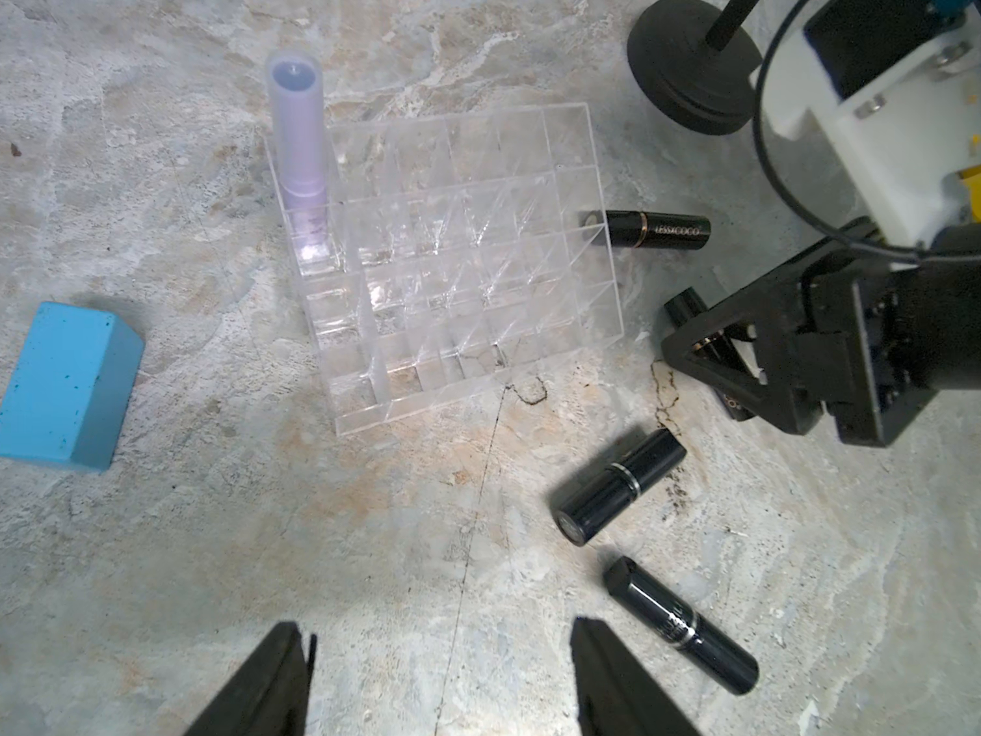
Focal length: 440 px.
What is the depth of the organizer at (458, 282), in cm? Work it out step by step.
Actual span ≈ 18.1 cm
Opposite edges: (297, 288), (603, 227)
Span in pixels = √((603 - 297)² + (288 - 227)²) = 312 px
Depth = focal length · actual span / span in pixels = 440 · 18.1 / 312 = 25.5 cm
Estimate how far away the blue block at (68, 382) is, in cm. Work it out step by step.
Actual span ≈ 5.7 cm
Opposite edges: (45, 464), (89, 309)
Span in pixels = √((89 - 45)² + (464 - 309)²) = 161 px
Depth = focal length · actual span / span in pixels = 440 · 5.7 / 161 = 15.6 cm
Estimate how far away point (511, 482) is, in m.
0.222
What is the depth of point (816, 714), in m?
0.223
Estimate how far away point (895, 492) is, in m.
0.273
